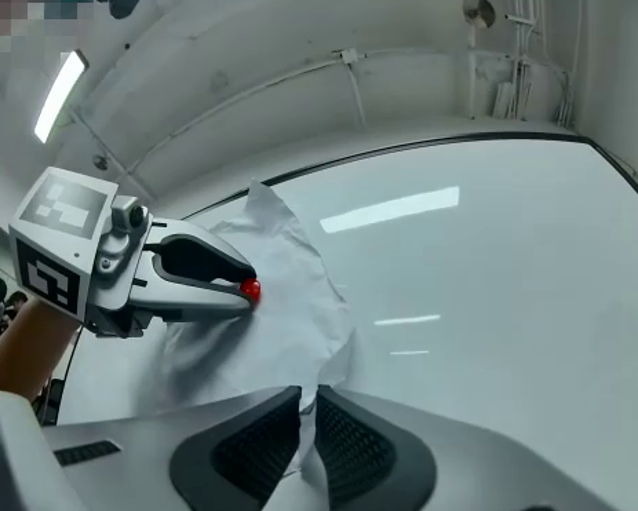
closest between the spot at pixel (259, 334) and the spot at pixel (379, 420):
the spot at pixel (379, 420)
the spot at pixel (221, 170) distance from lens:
1.726 metres
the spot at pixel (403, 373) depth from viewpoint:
0.114 metres
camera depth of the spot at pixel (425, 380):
0.107 metres
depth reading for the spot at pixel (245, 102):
1.325 metres
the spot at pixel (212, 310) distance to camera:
0.157 metres
